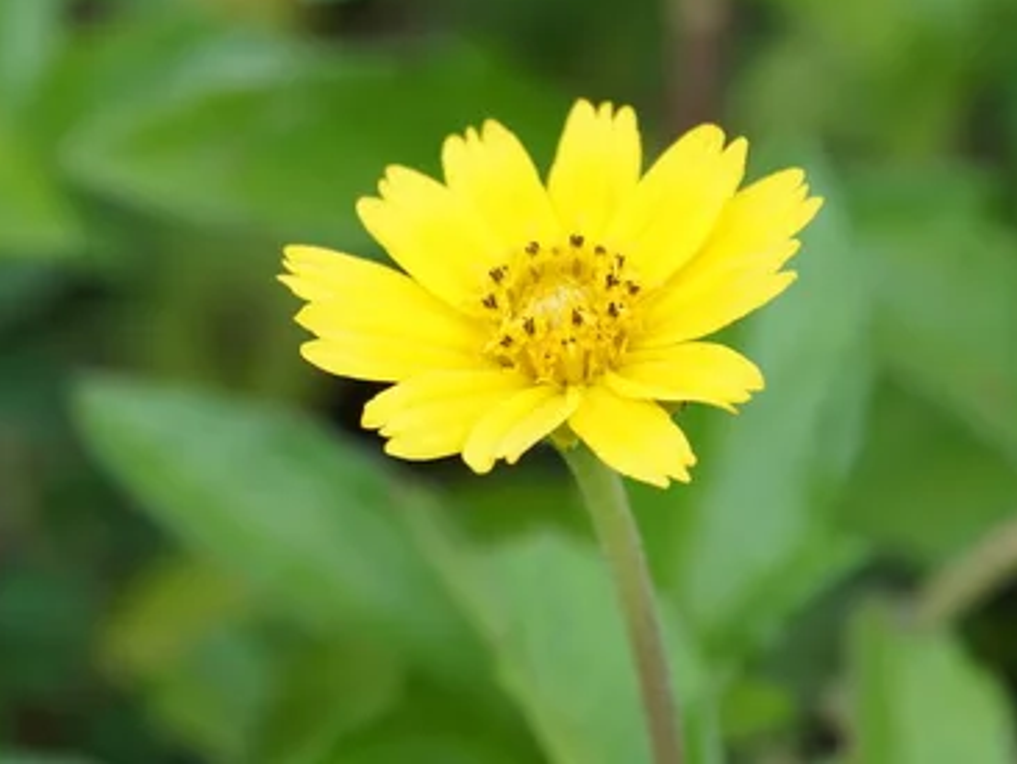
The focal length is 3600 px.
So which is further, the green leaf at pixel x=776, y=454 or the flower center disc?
green leaf
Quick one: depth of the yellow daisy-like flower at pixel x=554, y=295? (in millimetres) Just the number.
170
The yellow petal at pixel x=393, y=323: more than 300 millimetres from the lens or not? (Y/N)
N
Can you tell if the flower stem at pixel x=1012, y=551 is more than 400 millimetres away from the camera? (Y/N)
N
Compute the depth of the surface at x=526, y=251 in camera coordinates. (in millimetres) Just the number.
175
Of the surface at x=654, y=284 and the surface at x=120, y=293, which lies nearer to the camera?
surface at x=654, y=284
